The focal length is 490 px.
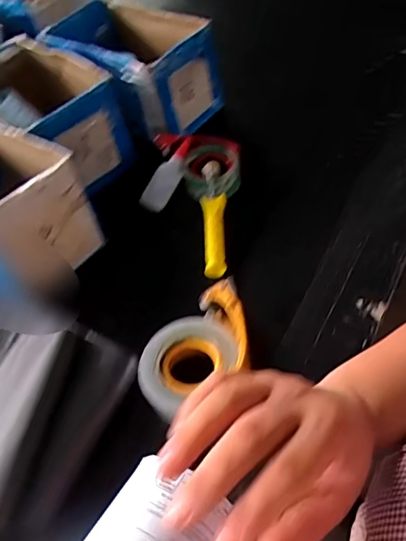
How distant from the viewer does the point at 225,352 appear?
0.554m

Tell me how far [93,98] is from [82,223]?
187 millimetres

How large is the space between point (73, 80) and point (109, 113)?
0.452 ft

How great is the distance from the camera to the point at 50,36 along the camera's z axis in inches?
35.31

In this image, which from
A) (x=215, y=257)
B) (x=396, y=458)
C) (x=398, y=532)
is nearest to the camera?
(x=398, y=532)

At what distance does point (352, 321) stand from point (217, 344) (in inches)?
7.22

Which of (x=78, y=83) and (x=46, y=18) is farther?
(x=46, y=18)

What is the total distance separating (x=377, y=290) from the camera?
0.652 metres

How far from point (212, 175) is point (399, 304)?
2.427ft

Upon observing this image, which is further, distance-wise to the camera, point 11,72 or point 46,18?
point 46,18

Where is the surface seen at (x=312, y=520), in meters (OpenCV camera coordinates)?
(0.059, 0.134, 0.248)

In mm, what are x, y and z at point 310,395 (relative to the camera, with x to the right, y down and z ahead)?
(60, 69, 262)

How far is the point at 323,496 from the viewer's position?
25.4cm

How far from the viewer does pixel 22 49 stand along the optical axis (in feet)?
2.850

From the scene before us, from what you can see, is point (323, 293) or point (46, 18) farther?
point (46, 18)

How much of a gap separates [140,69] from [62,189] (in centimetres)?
25.5

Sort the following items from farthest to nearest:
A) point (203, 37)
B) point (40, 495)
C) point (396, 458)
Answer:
1. point (203, 37)
2. point (40, 495)
3. point (396, 458)

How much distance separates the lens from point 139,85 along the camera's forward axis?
0.812 metres

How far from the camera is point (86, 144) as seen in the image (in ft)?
2.596

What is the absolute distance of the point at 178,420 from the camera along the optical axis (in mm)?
262

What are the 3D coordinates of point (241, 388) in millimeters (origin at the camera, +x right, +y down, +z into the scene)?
(21, 63, 257)

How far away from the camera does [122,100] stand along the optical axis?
828mm

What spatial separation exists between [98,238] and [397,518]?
57.4cm
